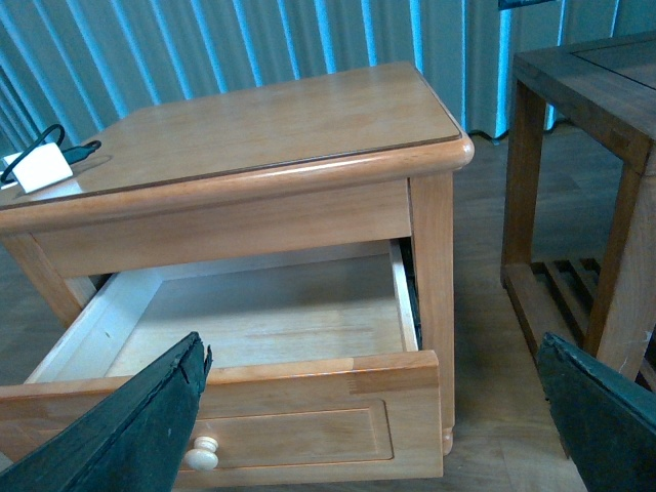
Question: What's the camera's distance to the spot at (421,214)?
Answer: That's 14.6 inches.

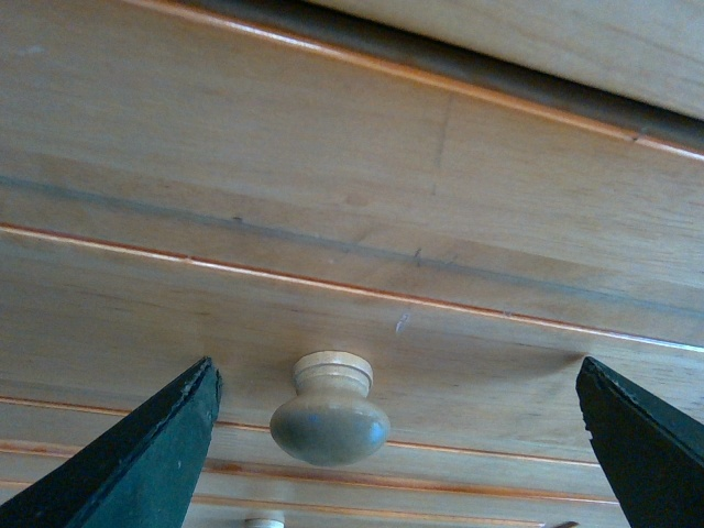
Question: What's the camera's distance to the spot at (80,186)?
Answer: That's 2.6 inches.

